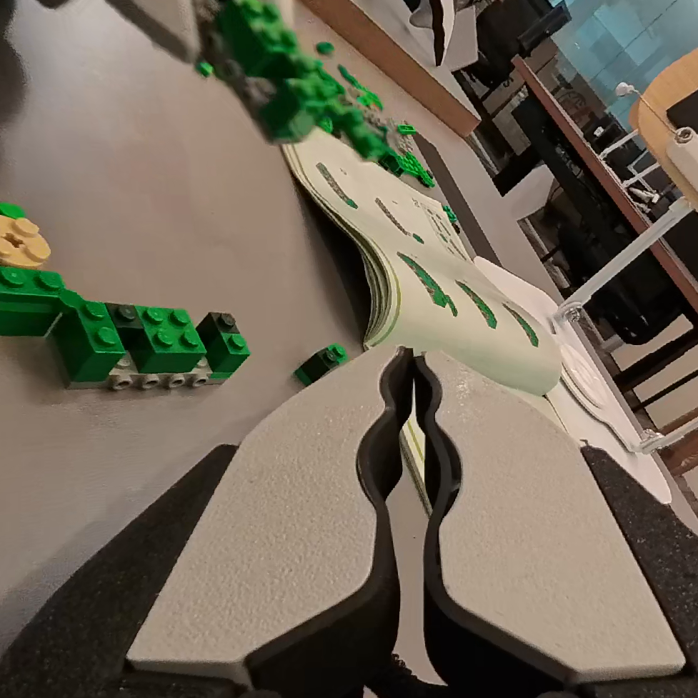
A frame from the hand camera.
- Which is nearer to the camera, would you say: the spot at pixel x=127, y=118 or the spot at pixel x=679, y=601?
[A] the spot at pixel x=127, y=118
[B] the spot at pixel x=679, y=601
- B
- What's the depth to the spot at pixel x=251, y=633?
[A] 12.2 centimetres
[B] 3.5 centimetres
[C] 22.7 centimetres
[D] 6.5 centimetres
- D
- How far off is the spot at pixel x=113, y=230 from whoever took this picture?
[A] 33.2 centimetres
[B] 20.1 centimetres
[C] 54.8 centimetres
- B
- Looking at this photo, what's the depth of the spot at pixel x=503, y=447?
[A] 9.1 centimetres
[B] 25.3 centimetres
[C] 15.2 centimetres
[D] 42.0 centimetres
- A
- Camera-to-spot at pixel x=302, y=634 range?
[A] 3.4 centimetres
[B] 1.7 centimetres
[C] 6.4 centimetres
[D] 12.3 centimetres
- C
